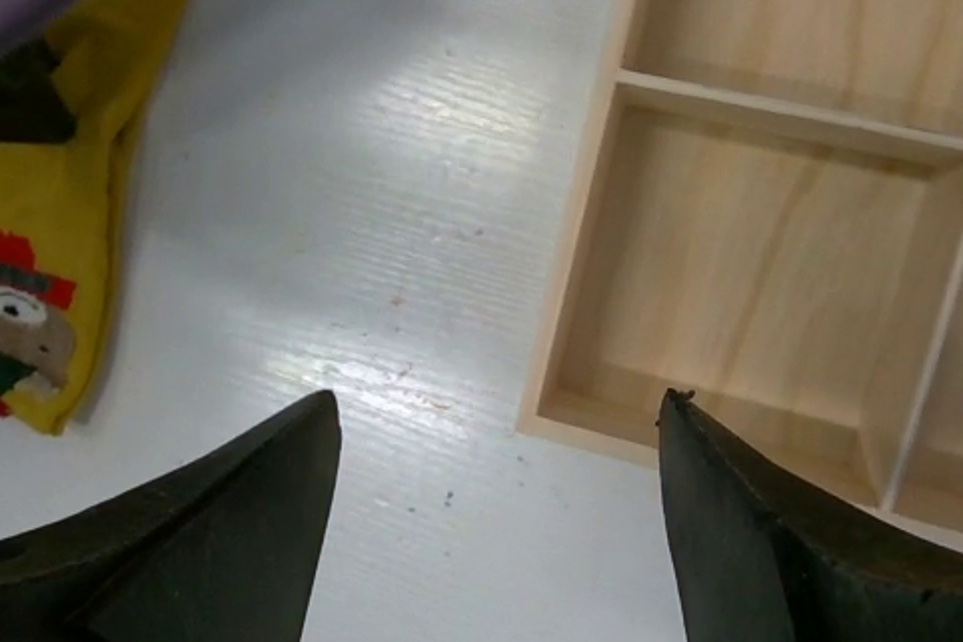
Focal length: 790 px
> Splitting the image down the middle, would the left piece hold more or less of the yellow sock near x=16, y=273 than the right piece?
more
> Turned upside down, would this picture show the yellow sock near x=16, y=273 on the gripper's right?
yes
